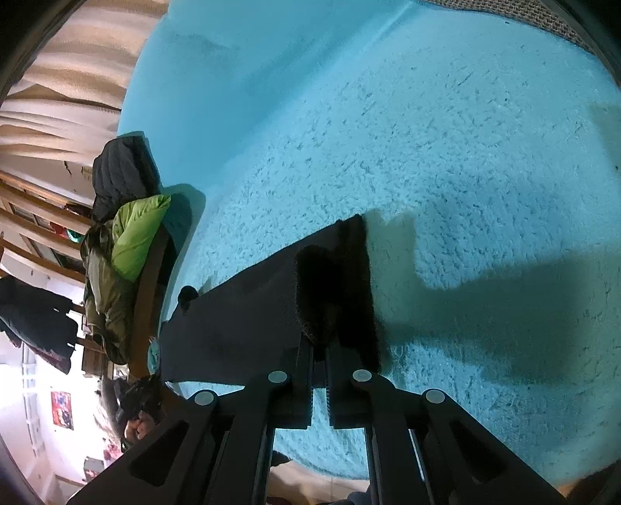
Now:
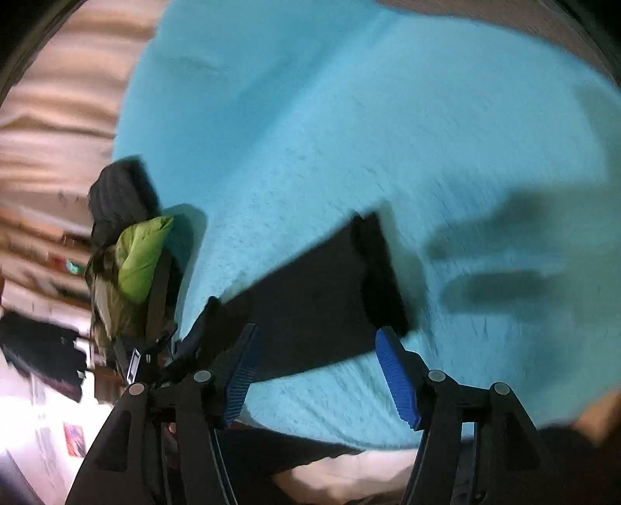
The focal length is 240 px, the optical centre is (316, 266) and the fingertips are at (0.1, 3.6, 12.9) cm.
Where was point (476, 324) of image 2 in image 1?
[458, 377]
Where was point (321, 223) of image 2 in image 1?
[304, 221]
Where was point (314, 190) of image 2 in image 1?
[304, 185]
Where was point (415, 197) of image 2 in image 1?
[406, 205]
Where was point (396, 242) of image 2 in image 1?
[378, 254]
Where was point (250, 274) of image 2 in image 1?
[231, 267]
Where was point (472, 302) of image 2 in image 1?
[457, 344]
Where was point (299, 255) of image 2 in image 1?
[278, 253]
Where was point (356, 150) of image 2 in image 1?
[352, 146]
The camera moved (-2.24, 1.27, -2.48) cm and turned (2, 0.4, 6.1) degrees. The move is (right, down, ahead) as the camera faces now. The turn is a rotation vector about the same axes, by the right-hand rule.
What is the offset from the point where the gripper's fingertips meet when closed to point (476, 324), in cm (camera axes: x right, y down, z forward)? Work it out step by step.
In image 1: (458, 377)
Lens distortion: too large to triangulate
Depth: about 11.5 cm
Right of the camera: about 9.4 cm
Down from the camera: about 3.4 cm
From the fingertips = (right, down, depth) - fingertips = (9.4, 3.4, 11.5) - (0.1, 3.6, 12.9) = (9.3, -0.2, -1.4) cm
Between the fingers? no
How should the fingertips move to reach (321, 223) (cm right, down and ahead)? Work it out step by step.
In image 1: (304, 221)
Lens distortion: small
Corrected for the turn = (304, 221) rotated by (-2, -0.4, -6.1) degrees = (298, 231)
Shift in x = 298 - 321 = -23 px
Pixels from centre = 298 - 316 = -18 px
Depth = (focal length * move right - pixels from centre * move ahead) / shift = (240 * (-2.24) - (-18) * (-2.48)) / (-23) = (-537.6 - 44.64) / (-23) = -582.24 / (-23) = 25.3 cm
Right of the camera: about 0.5 cm
Down from the camera: about -4.7 cm
From the fingertips = (right, down, depth) - fingertips = (0.5, -4.7, 25.3) - (0.1, 3.6, 12.9) = (0.4, -8.3, 12.4) cm
Between the fingers? no
